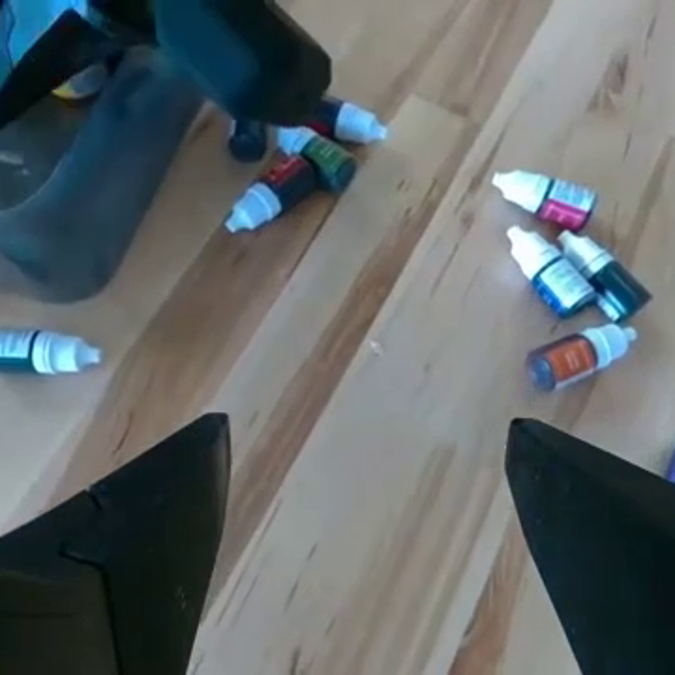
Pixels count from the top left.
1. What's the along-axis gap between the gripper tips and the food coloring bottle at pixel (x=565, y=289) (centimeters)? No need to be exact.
16 cm
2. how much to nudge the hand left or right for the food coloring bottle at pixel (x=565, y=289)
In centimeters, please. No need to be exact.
right 9 cm
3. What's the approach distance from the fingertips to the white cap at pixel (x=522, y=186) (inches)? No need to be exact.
8 in
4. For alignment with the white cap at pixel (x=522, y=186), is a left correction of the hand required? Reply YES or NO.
NO
